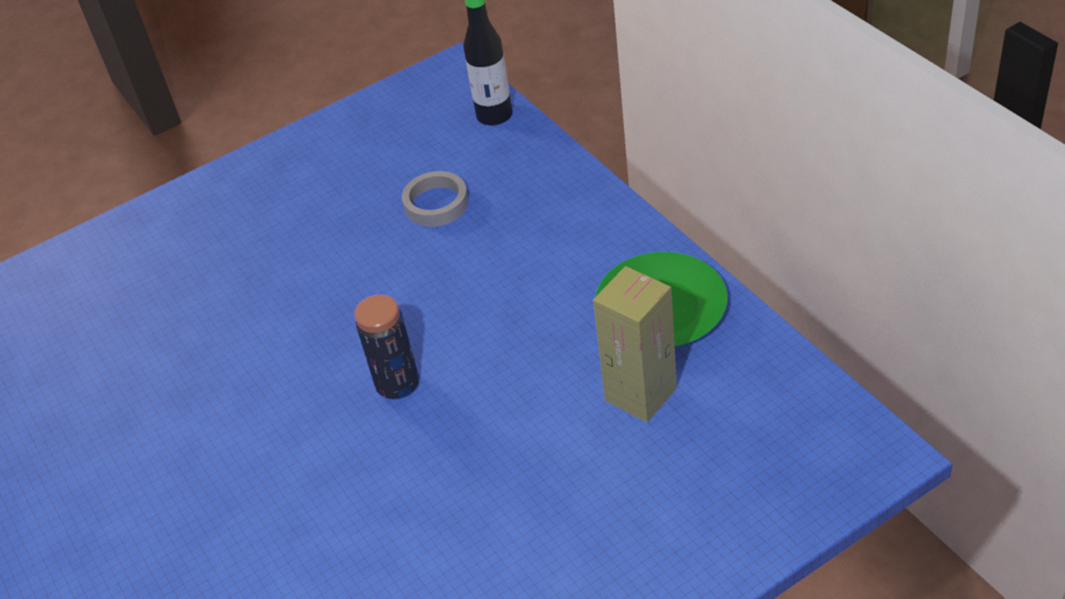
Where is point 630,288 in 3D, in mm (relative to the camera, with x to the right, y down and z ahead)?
(117, -13, 1603)

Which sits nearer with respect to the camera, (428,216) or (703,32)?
(428,216)

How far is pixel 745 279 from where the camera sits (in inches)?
101.04

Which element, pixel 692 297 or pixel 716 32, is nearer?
pixel 692 297

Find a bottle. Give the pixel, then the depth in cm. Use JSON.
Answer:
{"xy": [486, 66], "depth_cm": 206.7}

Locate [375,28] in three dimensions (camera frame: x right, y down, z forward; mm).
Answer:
(-434, -749, 3709)

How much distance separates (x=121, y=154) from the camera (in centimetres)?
345.0

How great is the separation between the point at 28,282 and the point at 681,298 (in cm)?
98.0

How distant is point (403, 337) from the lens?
171.1 cm

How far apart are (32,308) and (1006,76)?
6.692ft

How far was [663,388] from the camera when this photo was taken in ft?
5.58

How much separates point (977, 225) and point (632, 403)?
0.58m

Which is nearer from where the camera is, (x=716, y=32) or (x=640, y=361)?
(x=640, y=361)

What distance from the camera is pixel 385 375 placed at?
5.693 ft

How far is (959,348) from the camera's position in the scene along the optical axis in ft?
6.78

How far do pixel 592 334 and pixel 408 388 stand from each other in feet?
0.85

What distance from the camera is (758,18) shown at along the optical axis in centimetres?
210.6

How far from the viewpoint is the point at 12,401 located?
1854mm
